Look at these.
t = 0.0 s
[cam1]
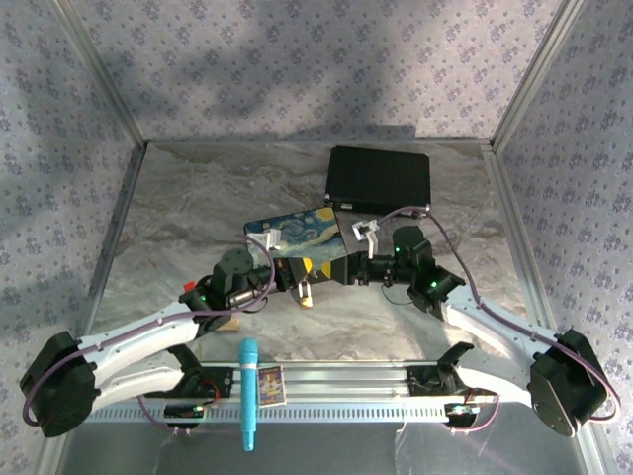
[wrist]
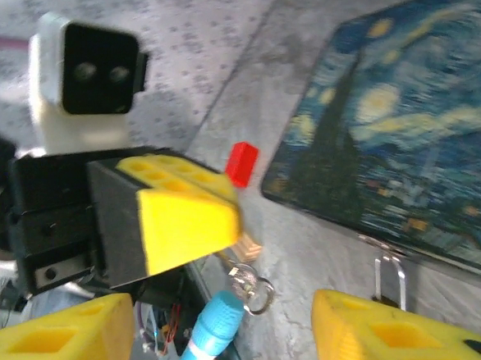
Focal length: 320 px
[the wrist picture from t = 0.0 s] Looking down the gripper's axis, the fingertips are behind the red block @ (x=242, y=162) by 358 millimeters.
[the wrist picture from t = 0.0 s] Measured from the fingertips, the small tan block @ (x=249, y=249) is 291 millimeters away.
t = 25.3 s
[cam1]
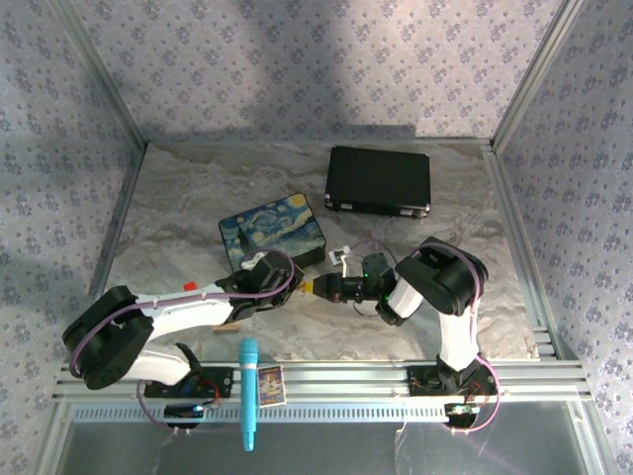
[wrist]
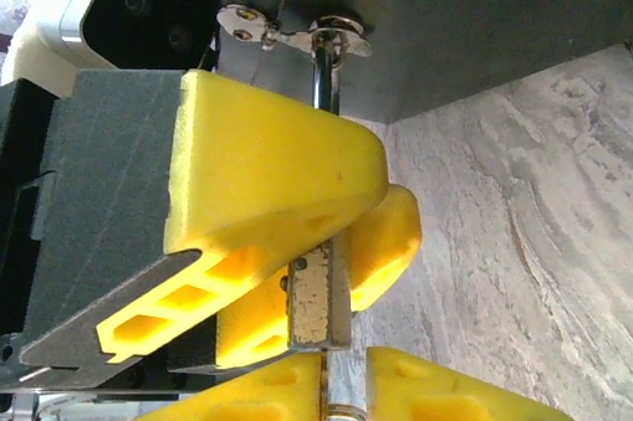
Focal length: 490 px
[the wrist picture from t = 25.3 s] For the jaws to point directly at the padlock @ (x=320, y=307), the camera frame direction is up.
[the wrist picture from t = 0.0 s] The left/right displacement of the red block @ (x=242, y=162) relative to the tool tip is 33 millimeters to the right.
